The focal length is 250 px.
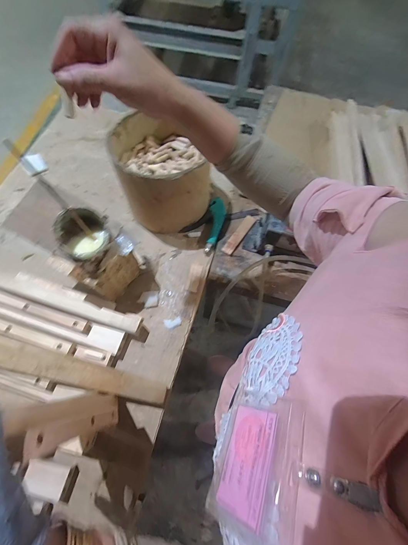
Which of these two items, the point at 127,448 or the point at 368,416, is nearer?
the point at 368,416

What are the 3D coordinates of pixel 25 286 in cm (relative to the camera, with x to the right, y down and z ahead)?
(-38.2, 3.0, 53.1)

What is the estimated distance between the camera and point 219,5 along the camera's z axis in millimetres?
1910

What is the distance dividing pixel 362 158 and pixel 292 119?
26.7cm

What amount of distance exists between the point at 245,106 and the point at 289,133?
166.8 cm

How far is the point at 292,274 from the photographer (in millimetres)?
609

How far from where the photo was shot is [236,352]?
1342 millimetres

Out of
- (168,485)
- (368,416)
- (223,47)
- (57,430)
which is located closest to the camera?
(368,416)

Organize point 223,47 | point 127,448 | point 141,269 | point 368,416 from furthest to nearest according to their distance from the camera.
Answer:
point 223,47
point 141,269
point 127,448
point 368,416

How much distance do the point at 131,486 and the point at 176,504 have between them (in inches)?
36.76

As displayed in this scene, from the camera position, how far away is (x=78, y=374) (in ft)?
1.472

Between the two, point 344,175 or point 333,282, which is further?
point 344,175

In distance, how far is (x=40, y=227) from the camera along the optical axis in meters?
0.427

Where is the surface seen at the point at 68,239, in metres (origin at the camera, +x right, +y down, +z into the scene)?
(-0.242, -0.058, 0.443)

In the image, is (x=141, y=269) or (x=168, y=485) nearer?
(x=141, y=269)

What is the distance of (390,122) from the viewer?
2.549 feet

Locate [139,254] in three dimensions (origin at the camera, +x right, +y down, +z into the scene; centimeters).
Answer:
(-15.5, -4.3, 60.3)

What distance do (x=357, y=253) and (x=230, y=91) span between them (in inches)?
92.88

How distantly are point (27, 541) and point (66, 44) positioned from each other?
0.386 metres

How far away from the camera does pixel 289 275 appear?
1.998 feet

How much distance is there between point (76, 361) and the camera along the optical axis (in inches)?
17.86

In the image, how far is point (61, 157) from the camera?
0.732 metres

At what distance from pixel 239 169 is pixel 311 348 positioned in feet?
0.753
